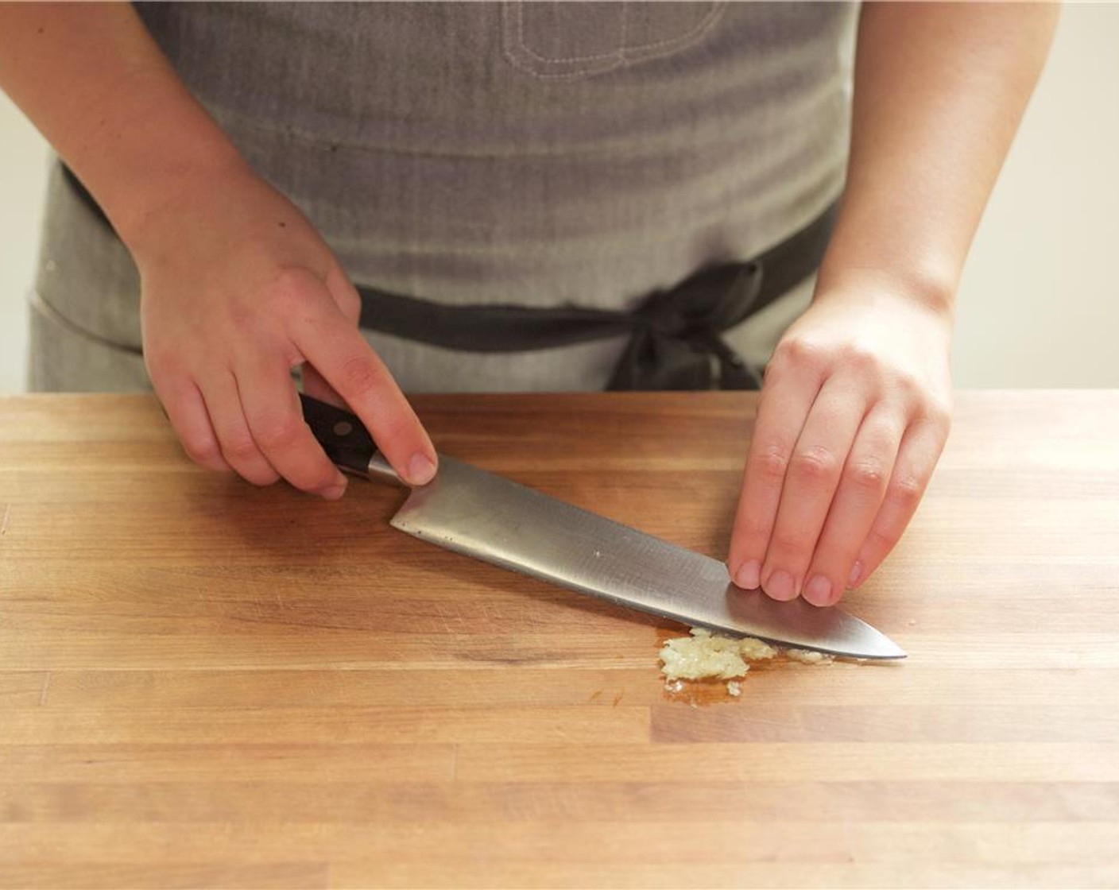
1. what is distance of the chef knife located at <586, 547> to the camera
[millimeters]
Estimated at 821 millimeters.
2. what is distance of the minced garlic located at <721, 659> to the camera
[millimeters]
Estimated at 782 millimeters.
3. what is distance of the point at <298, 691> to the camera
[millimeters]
Estimated at 771 millimeters.
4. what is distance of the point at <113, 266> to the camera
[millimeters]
Estimated at 989 millimeters.
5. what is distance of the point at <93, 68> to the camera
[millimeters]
Estimated at 866 millimeters.
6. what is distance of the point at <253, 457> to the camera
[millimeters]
Estimated at 844 millimeters.
